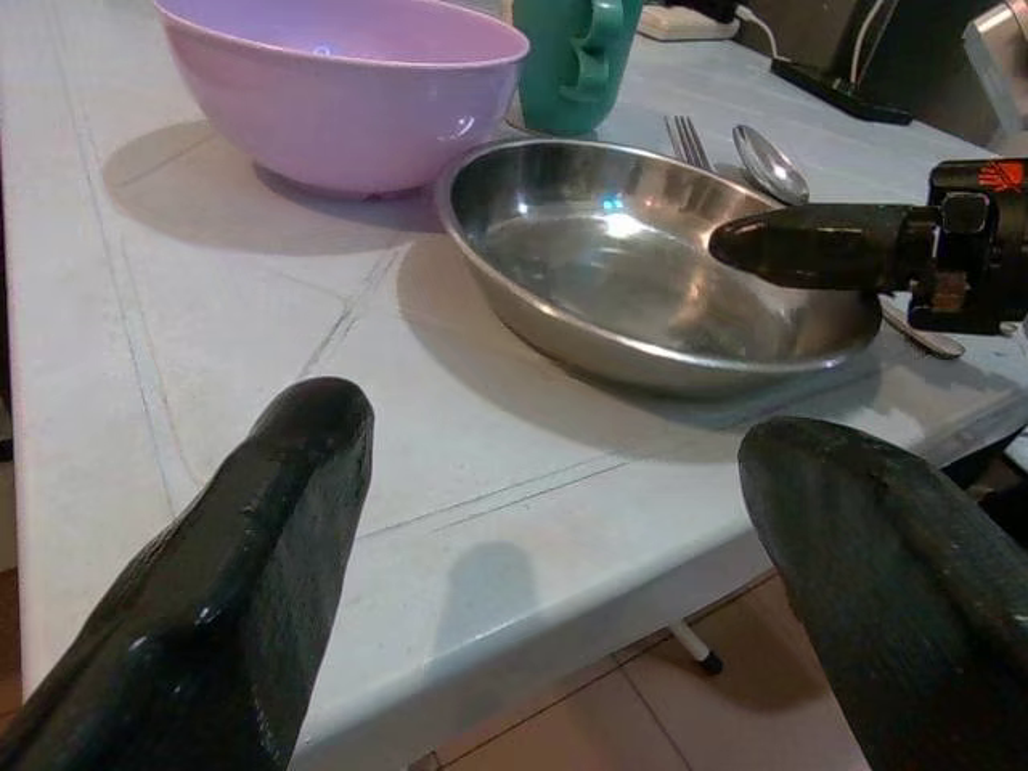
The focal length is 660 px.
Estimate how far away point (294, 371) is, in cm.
19.2
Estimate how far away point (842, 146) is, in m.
0.502
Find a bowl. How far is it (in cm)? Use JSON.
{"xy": [350, 97], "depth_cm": 21.7}
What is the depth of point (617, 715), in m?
0.850
